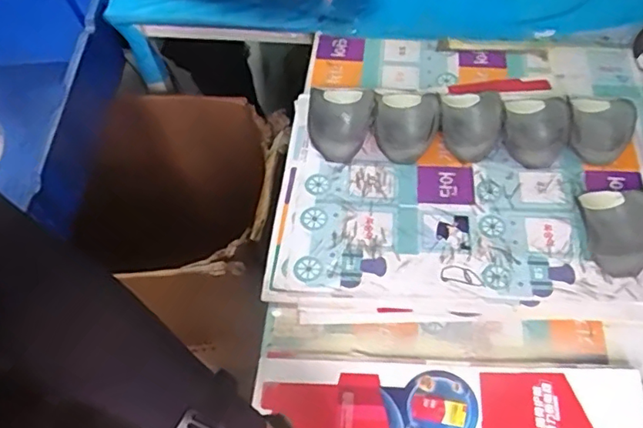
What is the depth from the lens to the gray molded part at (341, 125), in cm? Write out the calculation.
Opposite edges: (341, 88), (341, 163)
Real span across the view ≈ 12.5 cm
Span in the image = 163 - 88 = 75 px
Focal length ≈ 550 px
Depth = focal length * real span / span in the image = 550 * 12.5 / 75 = 91.7 cm
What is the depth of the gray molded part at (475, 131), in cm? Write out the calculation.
Opposite edges: (471, 93), (471, 163)
Real span across the view ≈ 11.2 cm
Span in the image = 163 - 93 = 70 px
Depth = focal length * real span / span in the image = 550 * 11.2 / 70 = 88.0 cm
